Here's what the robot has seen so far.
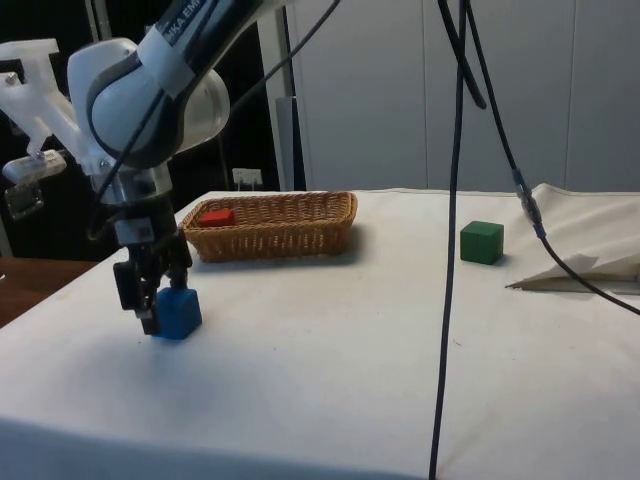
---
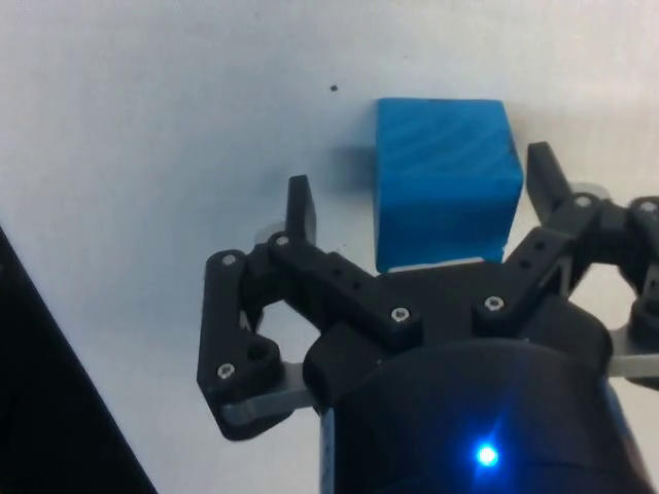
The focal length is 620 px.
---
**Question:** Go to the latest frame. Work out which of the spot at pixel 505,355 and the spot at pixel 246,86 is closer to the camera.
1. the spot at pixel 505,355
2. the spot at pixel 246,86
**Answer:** 1

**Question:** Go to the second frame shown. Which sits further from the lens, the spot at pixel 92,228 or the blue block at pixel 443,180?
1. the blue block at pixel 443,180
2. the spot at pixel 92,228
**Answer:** 2

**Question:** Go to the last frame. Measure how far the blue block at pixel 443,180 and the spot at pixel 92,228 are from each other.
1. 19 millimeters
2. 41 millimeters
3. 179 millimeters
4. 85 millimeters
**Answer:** 3

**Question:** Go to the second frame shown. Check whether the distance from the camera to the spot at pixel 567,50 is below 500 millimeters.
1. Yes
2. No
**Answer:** 1

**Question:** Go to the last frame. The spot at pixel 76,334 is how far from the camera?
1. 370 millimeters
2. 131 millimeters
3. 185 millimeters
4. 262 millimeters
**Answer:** 1

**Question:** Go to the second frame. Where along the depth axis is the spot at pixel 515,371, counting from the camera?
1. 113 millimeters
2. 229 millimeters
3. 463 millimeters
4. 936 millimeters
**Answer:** 1

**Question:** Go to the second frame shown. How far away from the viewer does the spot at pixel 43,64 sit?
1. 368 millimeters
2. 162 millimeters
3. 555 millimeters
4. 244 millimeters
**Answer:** 4

